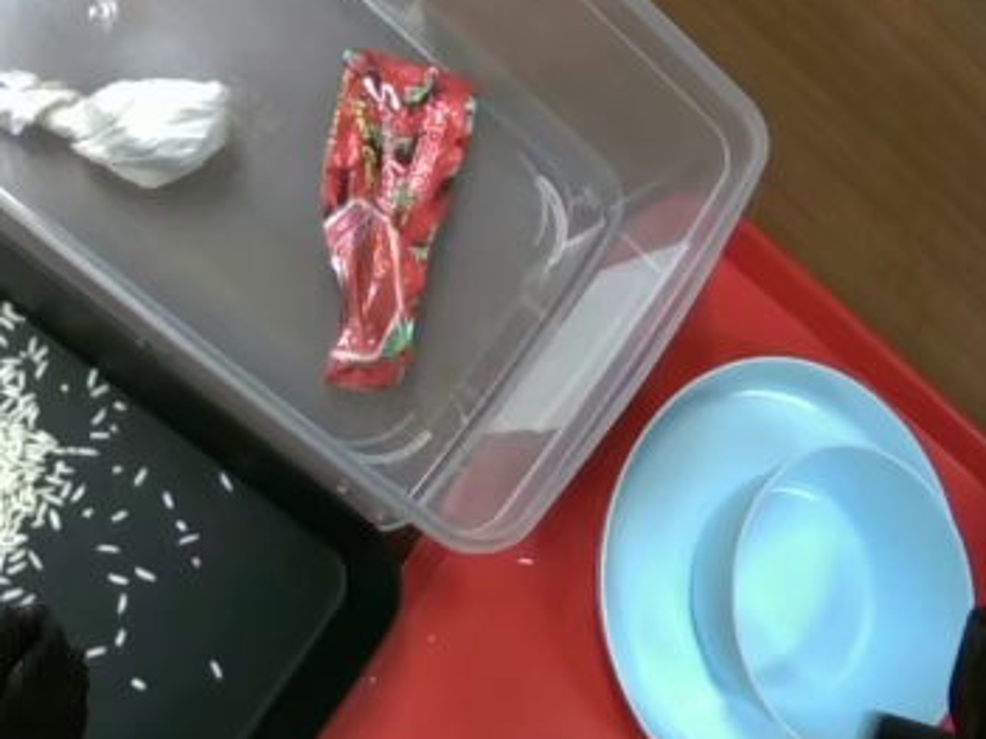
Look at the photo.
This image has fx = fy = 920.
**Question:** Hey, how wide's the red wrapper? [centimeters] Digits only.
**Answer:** 4.1

